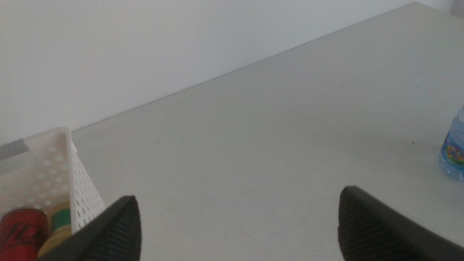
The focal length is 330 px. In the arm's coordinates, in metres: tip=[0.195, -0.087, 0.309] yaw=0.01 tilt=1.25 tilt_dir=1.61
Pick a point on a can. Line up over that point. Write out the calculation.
Can: pixel (20, 226)
Going straight down, the gripper lands: below the image
Gap right in the image ≈ -0.286 m
Gap up in the image ≈ 0.164 m
Image right, in the arm's axes = (cos(yaw), sin(yaw)) = (cos(0.01), sin(0.01)) = (1.000, 0.010)
Image up, in the arm's axes = (-sin(yaw), cos(yaw)) = (-0.010, 1.000)
Move = gap right × image right + gap up × image up = -0.286 × (1.000, 0.010) + 0.164 × (-0.010, 1.000) = (-0.288, 0.161) m
Target = tip + move = (0.195, -0.087) + (-0.288, 0.161) = (-0.093, 0.074) m
Distance to move = √((-0.288)² + 0.161²) = 0.330 m
Lined up already (within 0.02 m)? 0.330 ≥ 0.02, so no
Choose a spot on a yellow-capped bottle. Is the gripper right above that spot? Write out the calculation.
Yellow-capped bottle: pixel (59, 222)
Going straight down, the gripper lands: below the image
Gap right in the image ≈ -0.244 m
Gap up in the image ≈ 0.171 m
Image right, in the arm's axes = (cos(yaw), sin(yaw)) = (cos(0.01), sin(0.01)) = (1.000, 0.010)
Image up, in the arm's axes = (-sin(yaw), cos(yaw)) = (-0.010, 1.000)
Move = gap right × image right + gap up × image up = -0.244 × (1.000, 0.010) + 0.171 × (-0.010, 1.000) = (-0.246, 0.169) m
Target = tip + move = (0.195, -0.087) + (-0.246, 0.169) = (-0.051, 0.082) m
Distance to move = √((-0.246)² + 0.169²) = 0.298 m
Lined up (within 0.02 m)? 0.298 ≥ 0.02, so no
